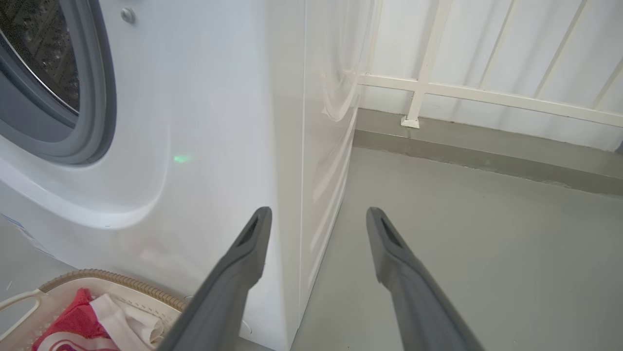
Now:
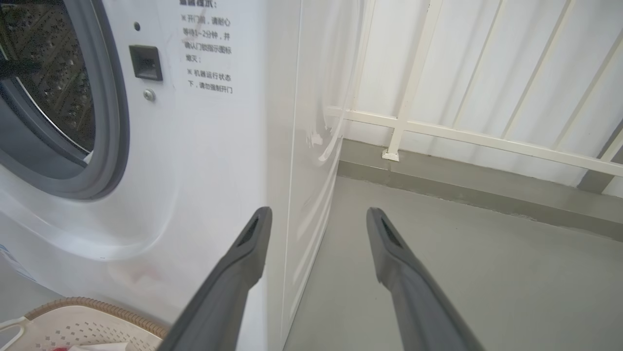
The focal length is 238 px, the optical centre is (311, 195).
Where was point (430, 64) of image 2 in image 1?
[454, 16]
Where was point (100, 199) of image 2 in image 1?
[93, 163]
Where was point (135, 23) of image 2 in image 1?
out of view
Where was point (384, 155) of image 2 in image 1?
[403, 122]
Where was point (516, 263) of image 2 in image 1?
[549, 232]
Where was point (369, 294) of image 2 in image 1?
hidden
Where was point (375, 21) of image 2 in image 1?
out of view
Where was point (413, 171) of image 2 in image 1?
[435, 138]
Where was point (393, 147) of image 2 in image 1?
[412, 113]
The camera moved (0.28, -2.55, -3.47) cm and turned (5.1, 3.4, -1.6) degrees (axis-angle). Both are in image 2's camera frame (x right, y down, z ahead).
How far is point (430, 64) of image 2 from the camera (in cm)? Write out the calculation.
Match in image 1: (454, 16)
Lens distortion: too large to triangulate
Depth ≈ 96.3 cm
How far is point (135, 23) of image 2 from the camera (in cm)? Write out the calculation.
Match in image 1: out of view, so can't triangulate
Depth ≈ 15.0 cm
